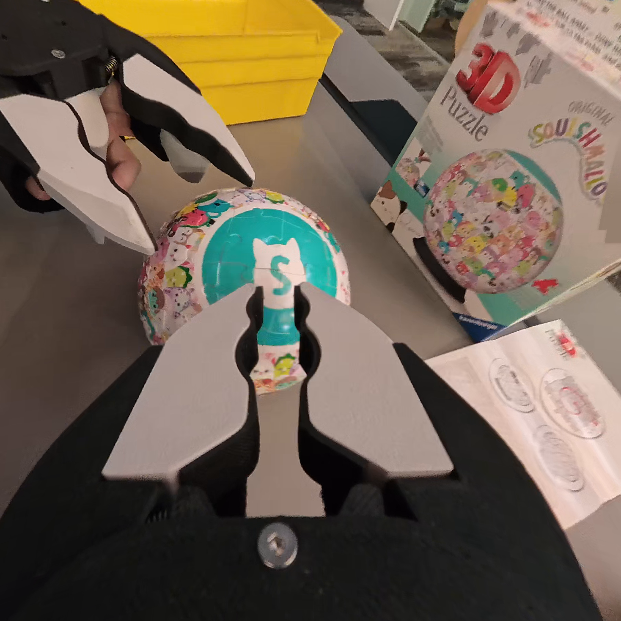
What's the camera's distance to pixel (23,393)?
~8.1 inches
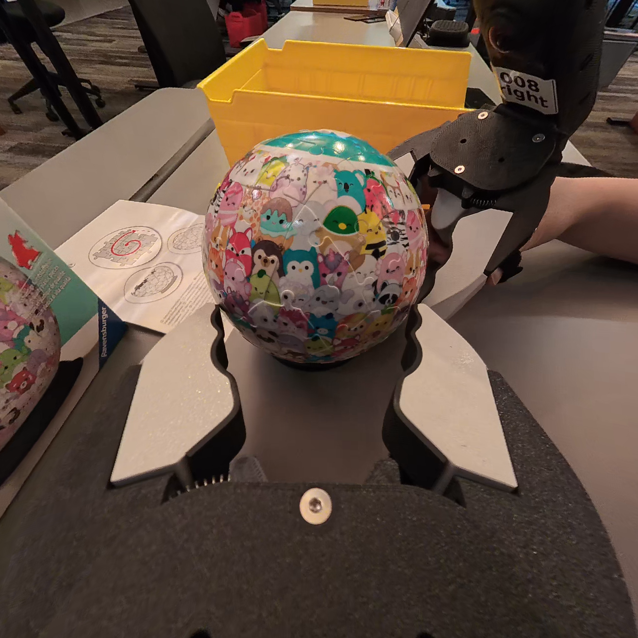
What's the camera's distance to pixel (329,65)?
~14.6 inches
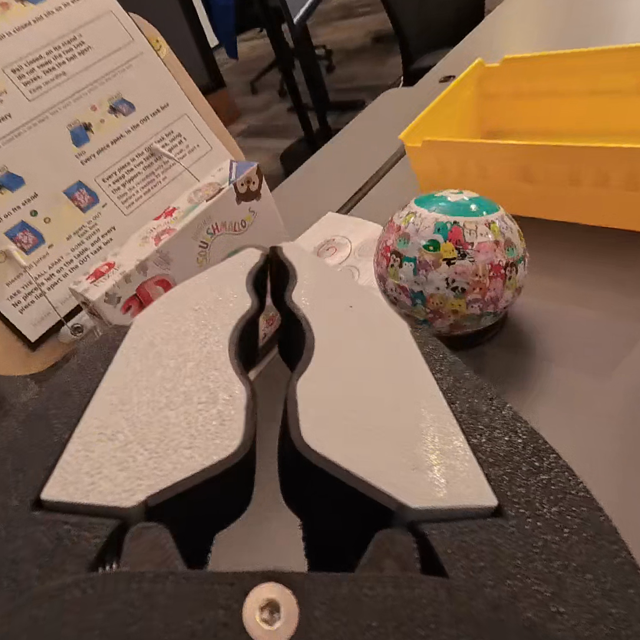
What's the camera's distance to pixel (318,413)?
~3.1 inches
